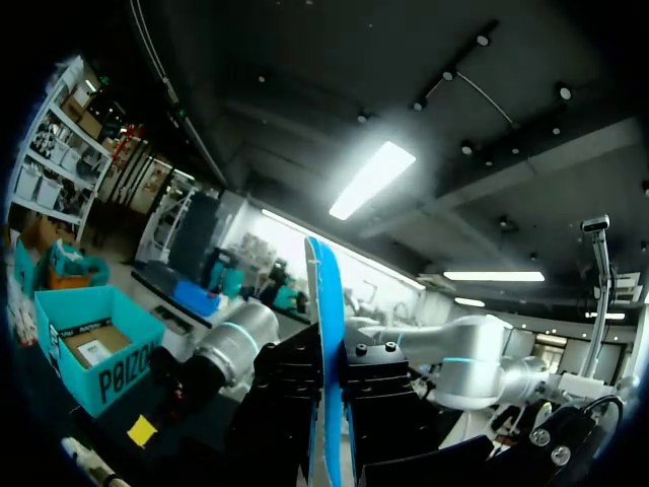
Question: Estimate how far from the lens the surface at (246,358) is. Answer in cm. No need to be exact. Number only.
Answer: 31

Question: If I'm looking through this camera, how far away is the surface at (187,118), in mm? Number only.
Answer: 2357

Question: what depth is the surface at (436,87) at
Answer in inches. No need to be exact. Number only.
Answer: 52

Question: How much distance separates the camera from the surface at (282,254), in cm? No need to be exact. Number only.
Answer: 490

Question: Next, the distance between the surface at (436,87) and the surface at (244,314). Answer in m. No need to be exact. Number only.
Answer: 2.11

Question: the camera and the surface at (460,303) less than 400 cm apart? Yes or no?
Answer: No

